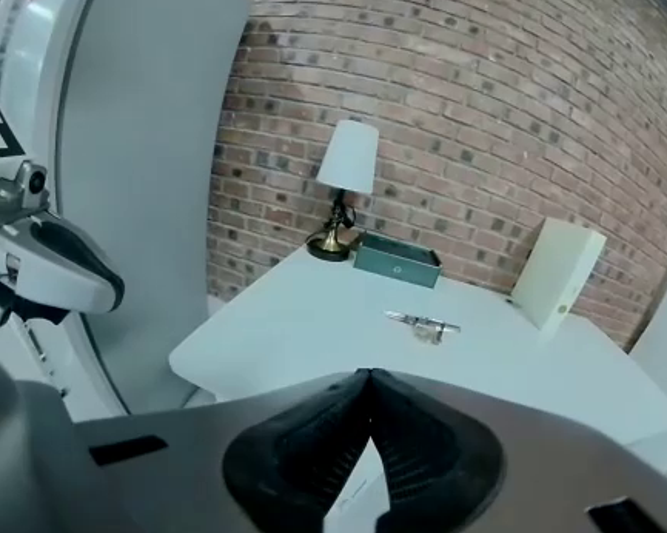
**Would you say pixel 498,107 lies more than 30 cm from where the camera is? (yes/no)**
Yes.

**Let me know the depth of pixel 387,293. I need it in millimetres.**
571 mm.

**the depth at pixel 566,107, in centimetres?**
43.8 cm.

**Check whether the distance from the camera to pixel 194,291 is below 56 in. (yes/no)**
Yes.

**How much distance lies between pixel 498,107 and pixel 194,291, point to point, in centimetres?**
125.1 cm.

